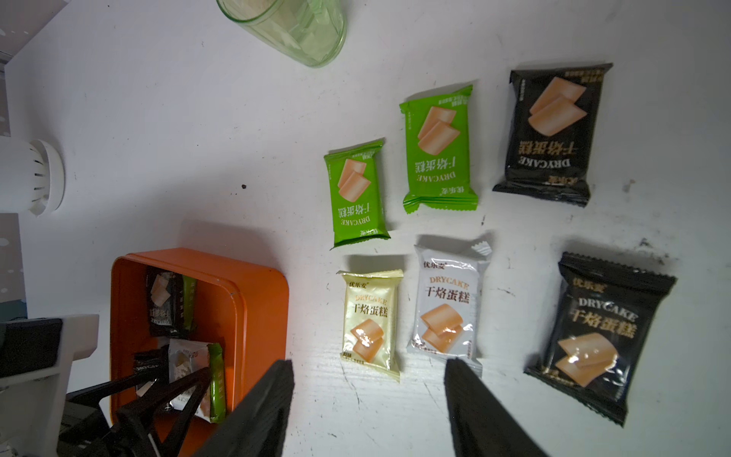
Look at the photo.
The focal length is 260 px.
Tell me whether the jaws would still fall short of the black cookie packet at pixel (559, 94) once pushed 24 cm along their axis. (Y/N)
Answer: N
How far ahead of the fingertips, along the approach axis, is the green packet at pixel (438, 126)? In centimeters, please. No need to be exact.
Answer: The approach-axis offset between the TCP and the green packet at pixel (438, 126) is 13 cm.
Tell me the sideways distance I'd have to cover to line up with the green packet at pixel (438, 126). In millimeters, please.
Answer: Laterally, the green packet at pixel (438, 126) lies away from the gripper tips by 51 mm right.
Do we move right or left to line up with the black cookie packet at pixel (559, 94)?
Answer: Aligning the TCP with the black cookie packet at pixel (559, 94) requires a shift to the right.
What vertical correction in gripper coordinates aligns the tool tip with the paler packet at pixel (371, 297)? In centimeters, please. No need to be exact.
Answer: The up/down move of the end effector in its own frame that lines it up with the paler packet at pixel (371, 297) is 5 cm down.
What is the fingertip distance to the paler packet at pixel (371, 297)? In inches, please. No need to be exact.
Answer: Measured from the fingertips, the paler packet at pixel (371, 297) is 4 in away.
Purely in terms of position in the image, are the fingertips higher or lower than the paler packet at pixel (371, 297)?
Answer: In the image, the fingertips appear lower than the paler packet at pixel (371, 297).
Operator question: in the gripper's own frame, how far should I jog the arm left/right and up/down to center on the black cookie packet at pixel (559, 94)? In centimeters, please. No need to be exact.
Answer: To line the gripper up with the black cookie packet at pixel (559, 94) in its own frame, it should move 12 cm right and 9 cm up.
